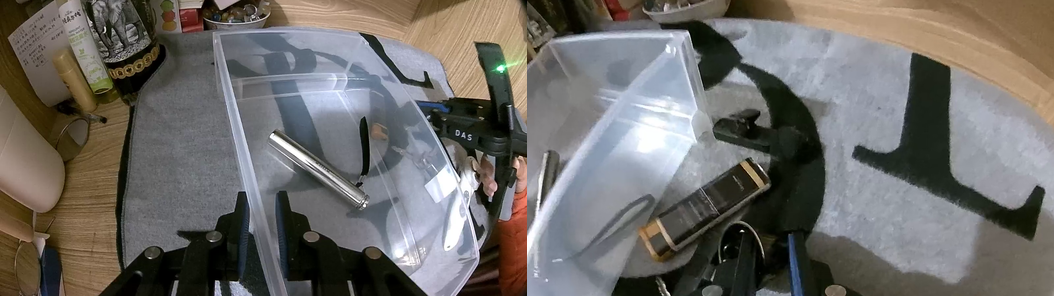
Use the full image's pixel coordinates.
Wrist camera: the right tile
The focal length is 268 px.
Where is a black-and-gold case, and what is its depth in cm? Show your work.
Location: (707, 209)
Endpoints: (693, 191), (715, 225)
Size in pixels = √((715 - 693)² + (225 - 191)²) = 40 px
Actual size ≈ 2.3 cm
Distance from the camera = focal length · actual size / size in pixels = 268 · 2.3 / 40 = 15.4 cm
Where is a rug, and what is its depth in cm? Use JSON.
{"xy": [905, 257], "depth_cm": 13.3}
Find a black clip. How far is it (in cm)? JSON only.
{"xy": [741, 131], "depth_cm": 17.0}
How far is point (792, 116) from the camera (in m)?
0.19
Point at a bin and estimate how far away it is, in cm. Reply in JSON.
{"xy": [572, 191], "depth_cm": 8.6}
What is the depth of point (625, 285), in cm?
13.0
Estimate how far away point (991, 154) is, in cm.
16.0
